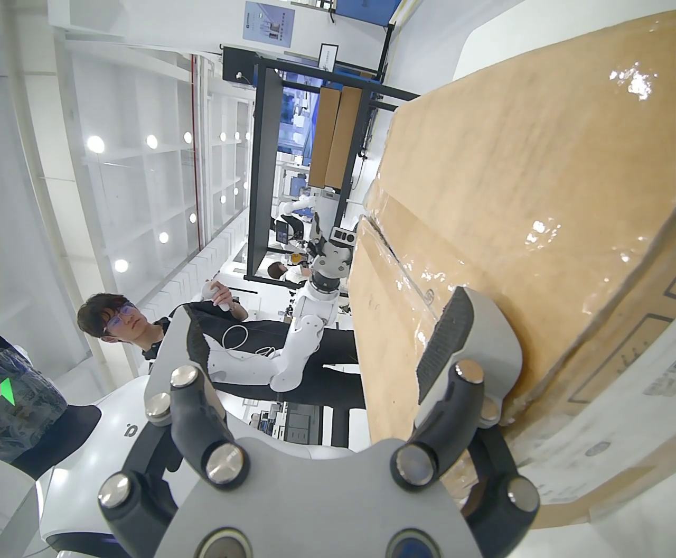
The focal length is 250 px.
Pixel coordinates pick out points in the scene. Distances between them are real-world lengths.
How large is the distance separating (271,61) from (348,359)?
1.069 m

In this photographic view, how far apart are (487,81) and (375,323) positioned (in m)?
0.196

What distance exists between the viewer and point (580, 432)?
8.5 cm

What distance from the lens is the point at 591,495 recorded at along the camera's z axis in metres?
0.130

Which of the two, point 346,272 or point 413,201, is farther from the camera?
point 346,272

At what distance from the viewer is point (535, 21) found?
28.0cm

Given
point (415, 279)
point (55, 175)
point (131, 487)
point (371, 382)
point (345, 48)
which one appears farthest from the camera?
point (345, 48)

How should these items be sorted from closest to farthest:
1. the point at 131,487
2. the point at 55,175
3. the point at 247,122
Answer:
the point at 131,487 → the point at 55,175 → the point at 247,122

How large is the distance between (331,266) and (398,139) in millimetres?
283

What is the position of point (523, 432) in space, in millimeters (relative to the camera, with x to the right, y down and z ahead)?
(65, 51, 84)

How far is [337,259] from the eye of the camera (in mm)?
491

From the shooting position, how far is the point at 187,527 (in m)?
0.051

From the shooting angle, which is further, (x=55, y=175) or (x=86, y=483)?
(x=55, y=175)

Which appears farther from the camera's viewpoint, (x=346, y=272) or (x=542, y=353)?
(x=346, y=272)

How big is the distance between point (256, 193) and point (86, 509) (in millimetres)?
840

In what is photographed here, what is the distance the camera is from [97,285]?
3.296 metres

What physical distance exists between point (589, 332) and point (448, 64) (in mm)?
2366

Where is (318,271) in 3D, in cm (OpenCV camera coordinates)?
(-2.7, -1.6, 51.4)

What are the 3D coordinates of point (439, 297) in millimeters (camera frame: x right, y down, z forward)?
(59, 10, 141)

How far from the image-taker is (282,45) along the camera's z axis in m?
3.412

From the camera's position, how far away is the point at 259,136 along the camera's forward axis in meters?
0.821

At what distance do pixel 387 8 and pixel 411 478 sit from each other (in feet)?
15.143

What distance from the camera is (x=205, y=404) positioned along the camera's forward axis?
0.071 meters
